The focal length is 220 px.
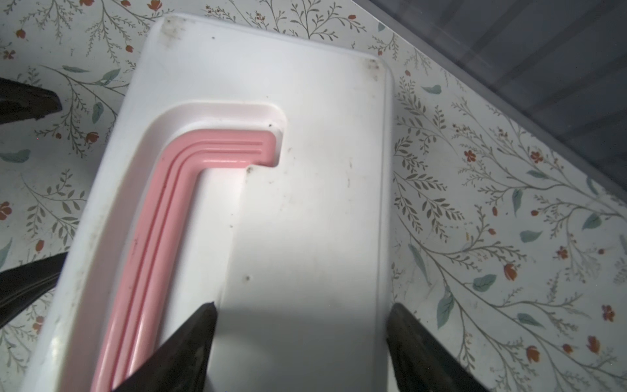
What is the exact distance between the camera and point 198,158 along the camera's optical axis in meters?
0.105

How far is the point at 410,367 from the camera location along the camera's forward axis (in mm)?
76

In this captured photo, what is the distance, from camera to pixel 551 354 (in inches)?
8.78

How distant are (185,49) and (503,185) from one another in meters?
0.342

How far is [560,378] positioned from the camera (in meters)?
0.219

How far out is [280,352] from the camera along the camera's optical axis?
8.5 cm

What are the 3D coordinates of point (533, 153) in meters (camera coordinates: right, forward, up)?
(0.294, 0.279, 0.045)

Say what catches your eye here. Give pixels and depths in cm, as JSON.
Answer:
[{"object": "lid", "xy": [305, 203], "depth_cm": 10.0}]

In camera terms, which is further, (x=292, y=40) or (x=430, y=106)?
(x=430, y=106)

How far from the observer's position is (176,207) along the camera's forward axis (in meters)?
0.099

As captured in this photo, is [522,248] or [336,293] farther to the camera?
[522,248]

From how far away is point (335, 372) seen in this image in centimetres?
8.5

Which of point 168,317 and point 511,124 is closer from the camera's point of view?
point 168,317

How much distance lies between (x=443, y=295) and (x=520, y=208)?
14.3cm

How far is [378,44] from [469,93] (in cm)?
13.5

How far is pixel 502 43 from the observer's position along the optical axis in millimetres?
275

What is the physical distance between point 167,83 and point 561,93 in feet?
1.412

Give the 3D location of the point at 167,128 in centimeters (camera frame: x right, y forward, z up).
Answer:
(-6.4, 10.5, 2.8)
